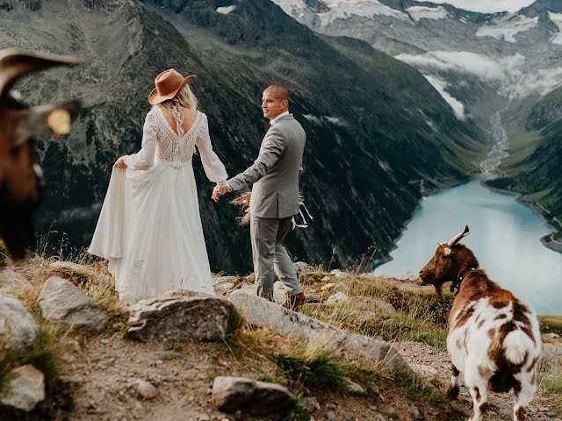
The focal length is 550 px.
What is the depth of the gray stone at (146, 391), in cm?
550.0
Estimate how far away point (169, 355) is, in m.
6.320
